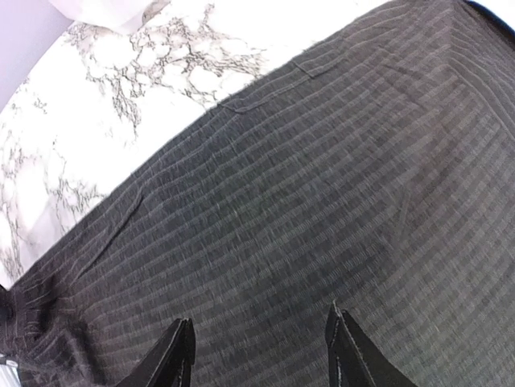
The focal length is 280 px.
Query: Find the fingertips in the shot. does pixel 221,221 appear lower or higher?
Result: higher
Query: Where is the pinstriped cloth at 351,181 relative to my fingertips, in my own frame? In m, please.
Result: right 0.064 / up 0.019 / forward 0.095
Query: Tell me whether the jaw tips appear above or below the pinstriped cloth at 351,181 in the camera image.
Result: below
